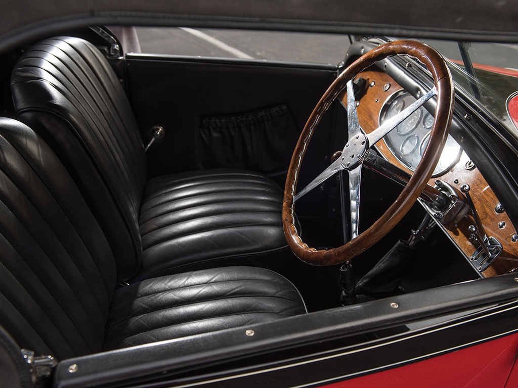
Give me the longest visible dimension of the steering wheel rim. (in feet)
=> 1.4 feet
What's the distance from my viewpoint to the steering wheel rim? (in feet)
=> 3.9 feet
